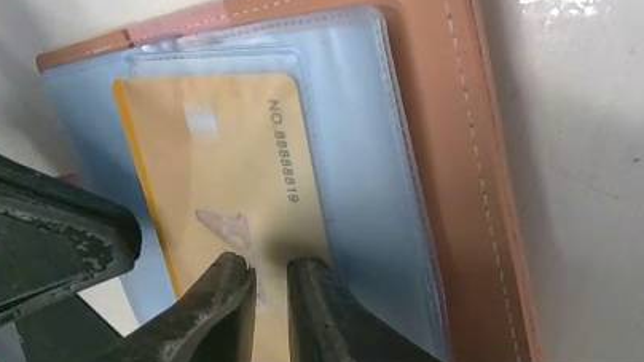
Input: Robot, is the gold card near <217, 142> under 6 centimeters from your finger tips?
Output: Yep
